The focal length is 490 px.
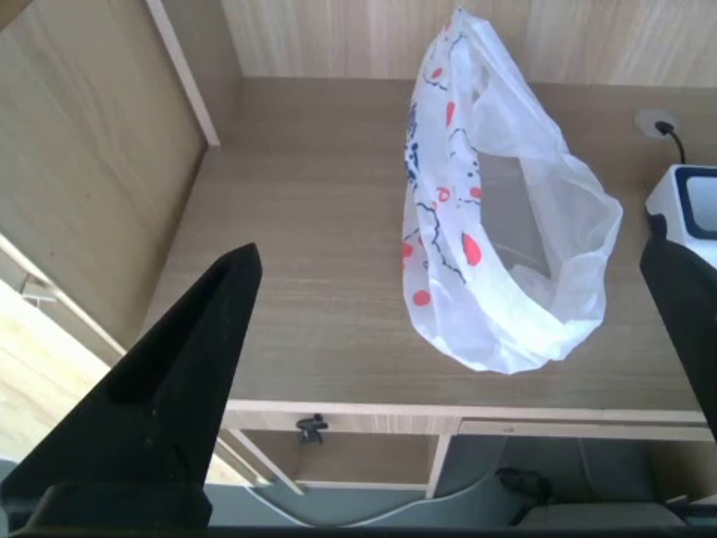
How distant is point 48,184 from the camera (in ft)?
1.375

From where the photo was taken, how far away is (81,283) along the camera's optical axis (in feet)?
1.522

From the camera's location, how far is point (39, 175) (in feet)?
1.345

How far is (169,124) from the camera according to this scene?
580mm

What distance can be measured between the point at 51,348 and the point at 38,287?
10.2 centimetres

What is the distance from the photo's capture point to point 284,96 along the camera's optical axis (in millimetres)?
709

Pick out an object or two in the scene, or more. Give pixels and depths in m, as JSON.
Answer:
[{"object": "scanner", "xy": [716, 217], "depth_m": 0.477}, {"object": "bag", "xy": [501, 224], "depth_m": 0.547}]

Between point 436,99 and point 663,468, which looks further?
point 663,468

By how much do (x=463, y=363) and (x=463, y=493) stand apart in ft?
2.425

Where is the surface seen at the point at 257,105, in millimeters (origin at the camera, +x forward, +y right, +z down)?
(700, -137, -222)

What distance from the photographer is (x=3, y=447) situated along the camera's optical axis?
0.926 m

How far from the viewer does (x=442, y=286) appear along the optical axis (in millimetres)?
457

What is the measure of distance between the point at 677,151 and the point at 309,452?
83.4 centimetres

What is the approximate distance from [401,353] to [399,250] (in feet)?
0.404

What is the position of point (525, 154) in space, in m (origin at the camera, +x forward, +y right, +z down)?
(0.576, 0.194, -0.133)

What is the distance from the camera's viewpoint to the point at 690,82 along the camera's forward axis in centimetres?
67.4

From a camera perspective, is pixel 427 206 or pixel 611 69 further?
pixel 611 69

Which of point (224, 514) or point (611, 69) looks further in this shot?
point (224, 514)
